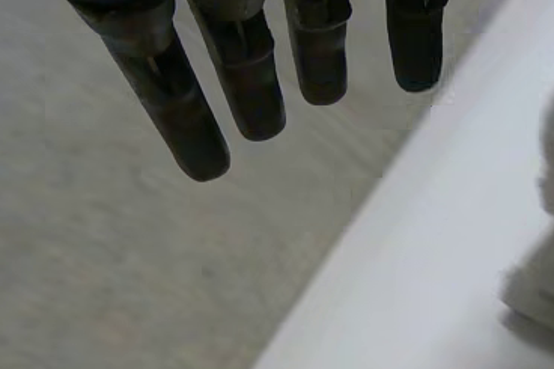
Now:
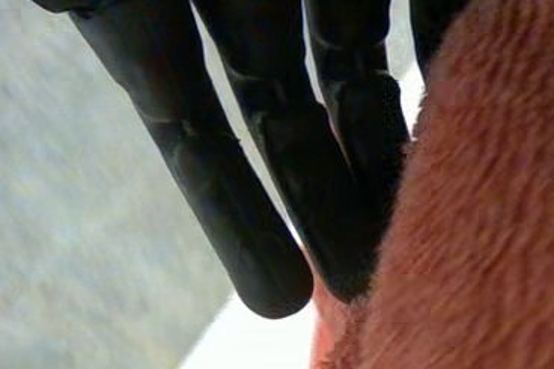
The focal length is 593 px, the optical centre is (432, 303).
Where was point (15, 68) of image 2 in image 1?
[9, 323]
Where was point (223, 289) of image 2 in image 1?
out of view
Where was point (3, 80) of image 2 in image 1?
[1, 333]
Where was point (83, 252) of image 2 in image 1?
out of view
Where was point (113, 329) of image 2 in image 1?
out of view
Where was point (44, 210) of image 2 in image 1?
out of view
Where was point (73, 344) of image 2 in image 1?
out of view
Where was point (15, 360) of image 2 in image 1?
out of view
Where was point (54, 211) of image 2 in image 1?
out of view
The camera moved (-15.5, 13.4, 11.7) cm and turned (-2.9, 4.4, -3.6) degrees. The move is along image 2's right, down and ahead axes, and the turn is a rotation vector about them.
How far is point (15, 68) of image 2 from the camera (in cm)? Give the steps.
Same point in image 1: (9, 323)
Lens distortion: small
Corrected for the turn = (9, 323) rotated by (2.9, -4.4, 3.6) degrees = (-64, 264)
Parallax in y = 264 - 68 = 196 px
Pixels from centre = 264 - 303 = -39 px
Depth = (focal length * move down - pixels from centre * move ahead) / parallax = (593 * 13.4 - (-39) * 11.7) / 196 = (7946.2 - (-456.3)) / 196 = 8402.5 / 196 = 42.9 cm
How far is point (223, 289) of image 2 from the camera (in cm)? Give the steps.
Same point in image 1: out of view, so can't triangulate
Estimated depth: about 52.4 cm
